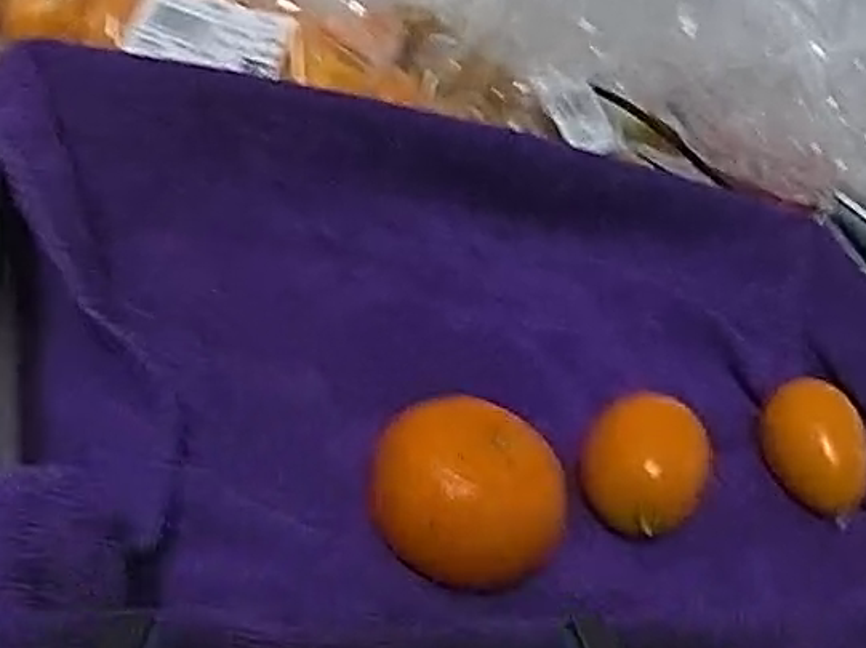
In reality, the orange at 461,476 is 4.0 cm wide.
When the orange at 461,476 and the purple cloth are compared by distance to the camera, the closer is the orange.
